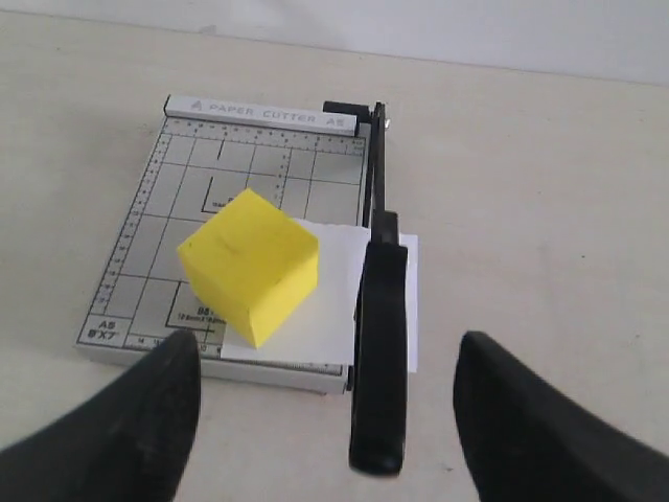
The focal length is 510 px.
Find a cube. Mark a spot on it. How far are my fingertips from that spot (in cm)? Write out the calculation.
Where the fingertips would meet: at (329, 369), depth ≈ 12.1 cm
Cube: at (249, 261), depth ≈ 30.2 cm
Ahead = object depth - fingertip depth = 30.2 - 12.1 = 18.1 cm
Right of the fingertips ≈ -4.7 cm
Down from the fingertips ≈ -1.1 cm
Total distance = sqrt(ahead^2 + right^2 + down^2) = sqrt(18.1^2 + (-4.7)^2 + (-1.1)^2) = 18.7 cm
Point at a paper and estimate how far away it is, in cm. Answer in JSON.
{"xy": [317, 335], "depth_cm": 33.9}
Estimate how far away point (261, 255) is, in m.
0.305
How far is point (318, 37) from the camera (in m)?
0.553
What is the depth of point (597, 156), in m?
0.481
